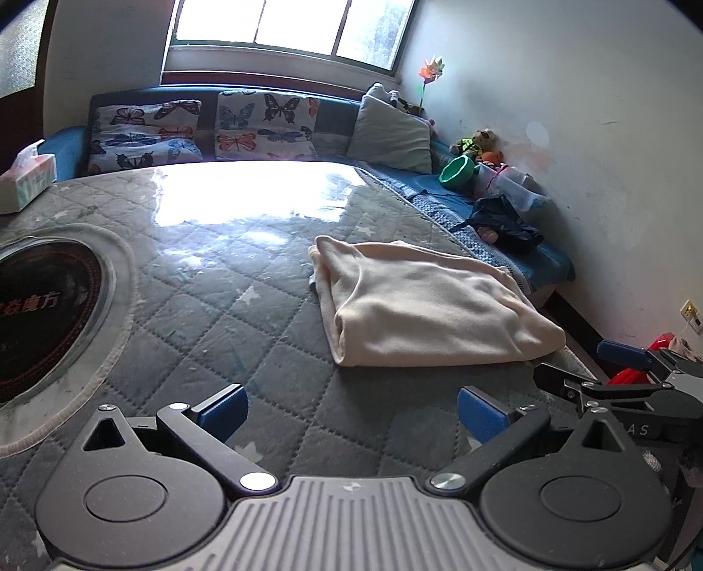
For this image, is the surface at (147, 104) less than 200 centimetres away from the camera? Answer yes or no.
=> yes
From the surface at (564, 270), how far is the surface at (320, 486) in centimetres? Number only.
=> 190.9
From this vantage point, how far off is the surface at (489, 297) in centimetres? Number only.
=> 34.1
